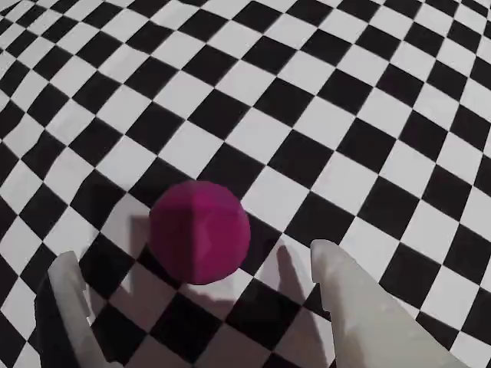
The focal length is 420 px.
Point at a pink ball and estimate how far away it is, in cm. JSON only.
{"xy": [200, 230], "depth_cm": 12.1}
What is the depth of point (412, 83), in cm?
18.8
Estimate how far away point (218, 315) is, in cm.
14.2
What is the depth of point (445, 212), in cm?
16.0
